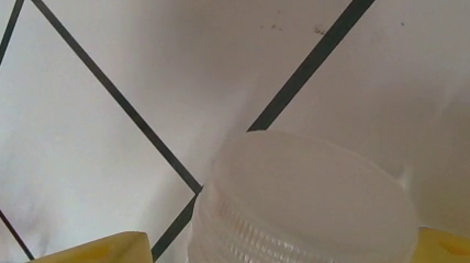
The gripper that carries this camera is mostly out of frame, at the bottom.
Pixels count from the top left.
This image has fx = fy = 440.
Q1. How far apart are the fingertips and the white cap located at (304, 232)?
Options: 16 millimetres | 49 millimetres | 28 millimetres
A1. 28 millimetres

